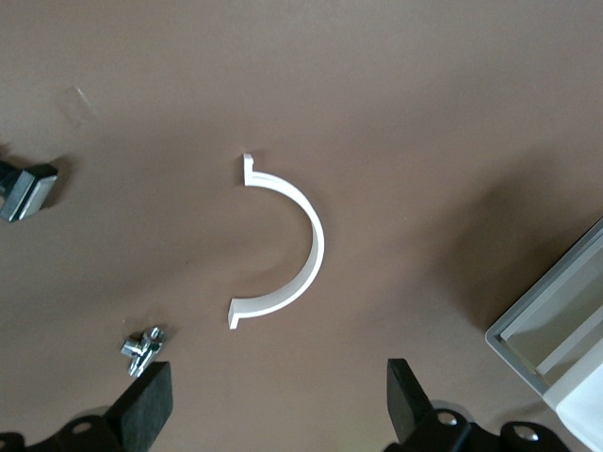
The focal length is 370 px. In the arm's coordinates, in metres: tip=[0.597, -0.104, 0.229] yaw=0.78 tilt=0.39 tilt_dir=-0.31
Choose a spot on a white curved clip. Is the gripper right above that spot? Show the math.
White curved clip: pixel (243, 308)
Going straight down, the gripper lands at: (249, 197)
Gap right in the picture ≈ -0.018 m
Gap up in the picture ≈ -0.127 m
Picture right, in the arm's axes = (cos(yaw), sin(yaw)) = (cos(0.78), sin(0.78)) = (0.711, 0.703)
Picture up, in the arm's axes = (-sin(yaw), cos(yaw)) = (-0.703, 0.711)
Move = gap right × picture right + gap up × picture up = -0.018 × (0.711, 0.703) + (-0.127) × (-0.703, 0.711) = (0.076, -0.103) m
New position = tip + move = (0.597, -0.104) + (0.076, -0.103) = (0.673, -0.207) m
Length of the move = √(0.076² + (-0.103)²) = 0.128 m
Lined up (within 0.02 m)? 0.128 ≥ 0.02, so no
